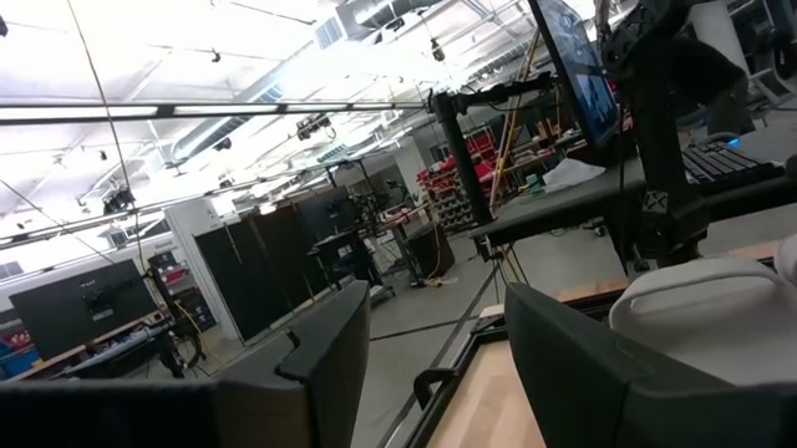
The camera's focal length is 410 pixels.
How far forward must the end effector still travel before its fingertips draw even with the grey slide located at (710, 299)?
Around 11.9 cm to go.

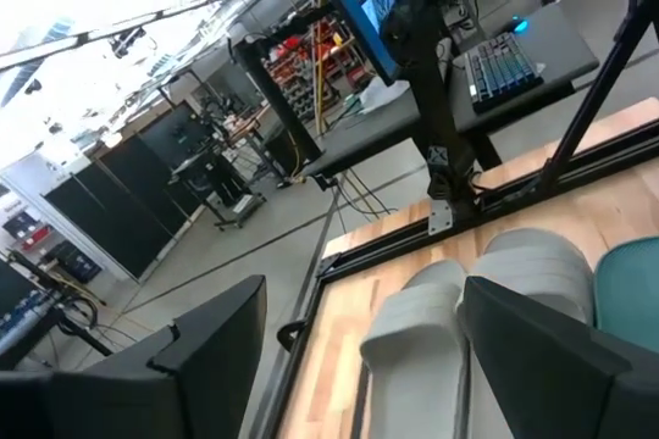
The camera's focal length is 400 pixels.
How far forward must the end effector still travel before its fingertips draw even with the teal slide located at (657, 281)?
Around 16.6 cm to go.

